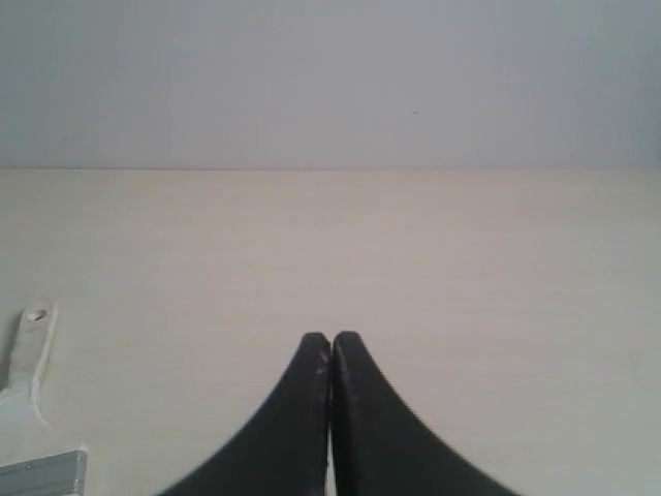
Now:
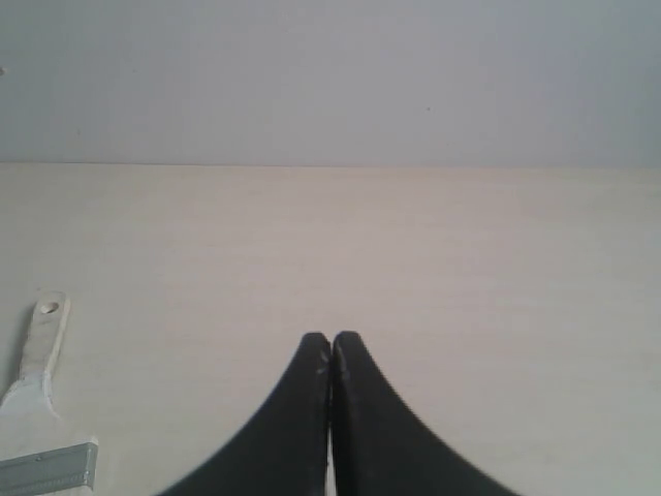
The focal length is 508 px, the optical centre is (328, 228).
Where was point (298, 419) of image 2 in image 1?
on the gripper
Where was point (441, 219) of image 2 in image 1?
[430, 220]
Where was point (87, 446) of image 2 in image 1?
[76, 454]
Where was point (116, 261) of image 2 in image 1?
[104, 267]
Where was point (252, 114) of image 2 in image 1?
[241, 117]
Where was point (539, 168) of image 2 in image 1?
[526, 169]
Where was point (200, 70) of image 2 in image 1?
[188, 74]
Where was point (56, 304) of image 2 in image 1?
[43, 311]
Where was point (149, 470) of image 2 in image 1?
[139, 477]
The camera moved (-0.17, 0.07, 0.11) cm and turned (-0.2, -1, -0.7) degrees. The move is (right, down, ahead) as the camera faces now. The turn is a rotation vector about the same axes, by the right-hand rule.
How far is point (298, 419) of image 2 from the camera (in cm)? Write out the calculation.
Same point in image 1: it moves with the camera, so can't triangulate
Depth ≈ 8.0 cm
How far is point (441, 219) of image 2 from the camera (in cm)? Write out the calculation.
Same point in image 1: (430, 220)
Lens distortion: small
Corrected for the turn = (430, 220) rotated by (0.2, 1, 0.7) degrees = (439, 219)
Shift in x = 439 - 441 = -2 px, too small to triangulate
Depth ≈ 56.6 cm
